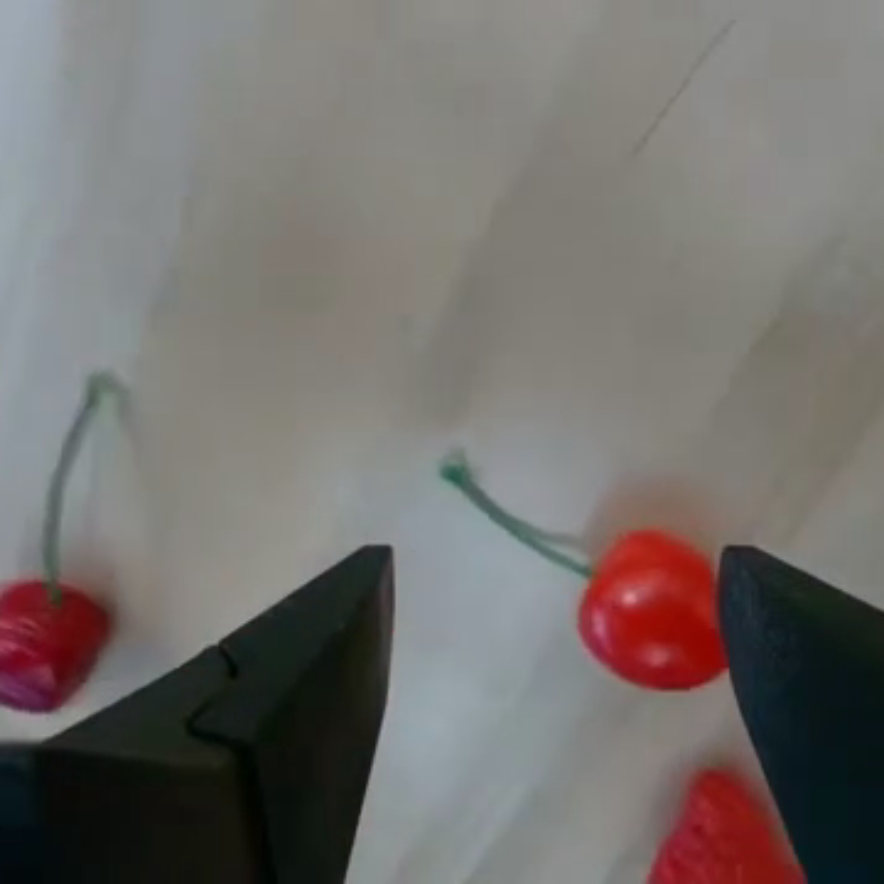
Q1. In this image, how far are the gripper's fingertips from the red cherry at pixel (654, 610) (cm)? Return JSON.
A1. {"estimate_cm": 1.8}

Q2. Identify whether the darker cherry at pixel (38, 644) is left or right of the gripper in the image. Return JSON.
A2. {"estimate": "left"}

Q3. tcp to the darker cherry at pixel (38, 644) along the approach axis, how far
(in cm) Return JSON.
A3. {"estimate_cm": 2.2}

